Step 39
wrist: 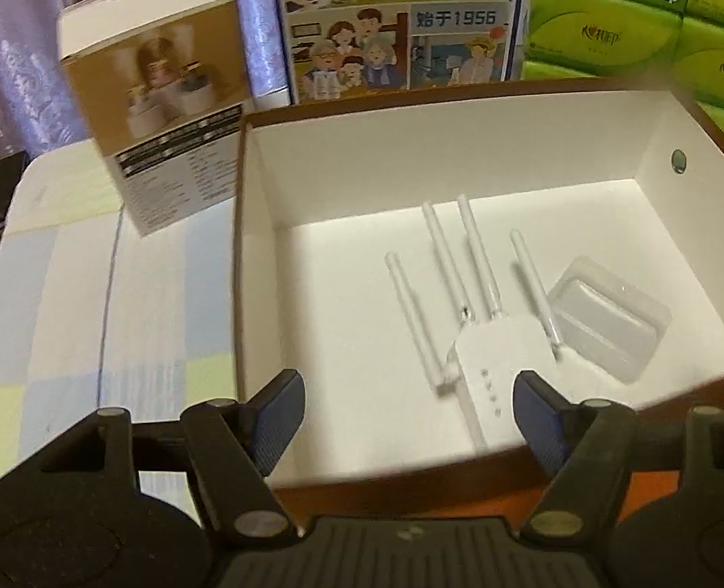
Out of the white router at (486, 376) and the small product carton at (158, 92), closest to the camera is the white router.
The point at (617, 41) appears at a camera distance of 0.35 m.
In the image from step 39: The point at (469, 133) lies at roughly 0.36 m from the camera.
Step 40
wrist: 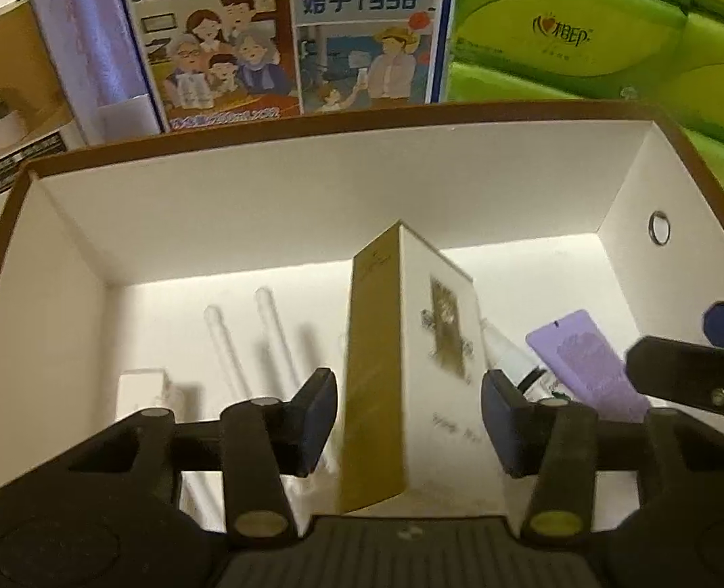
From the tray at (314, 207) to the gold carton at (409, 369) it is 0.12 m.
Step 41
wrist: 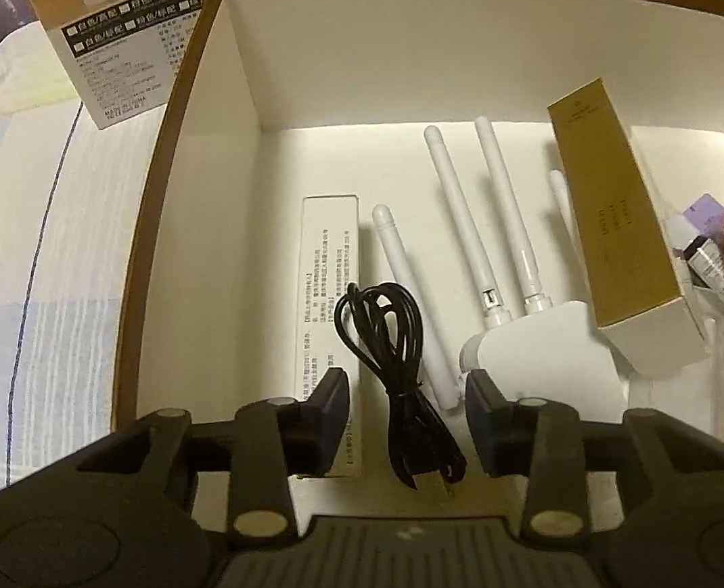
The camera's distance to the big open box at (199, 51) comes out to 0.18 m.
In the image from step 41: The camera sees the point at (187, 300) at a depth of 0.17 m.
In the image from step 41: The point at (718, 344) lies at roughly 0.23 m from the camera.
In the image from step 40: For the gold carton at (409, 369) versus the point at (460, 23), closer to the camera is the gold carton at (409, 369).
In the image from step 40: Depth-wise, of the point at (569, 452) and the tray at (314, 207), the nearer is the point at (569, 452).
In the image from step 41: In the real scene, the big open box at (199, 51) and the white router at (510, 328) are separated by 0.17 m, point to point.
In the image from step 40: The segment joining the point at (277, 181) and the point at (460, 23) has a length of 0.15 m.
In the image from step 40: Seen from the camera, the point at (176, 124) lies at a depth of 0.37 m.
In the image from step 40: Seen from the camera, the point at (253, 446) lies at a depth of 0.09 m.
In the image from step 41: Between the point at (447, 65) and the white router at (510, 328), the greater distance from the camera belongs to the point at (447, 65).
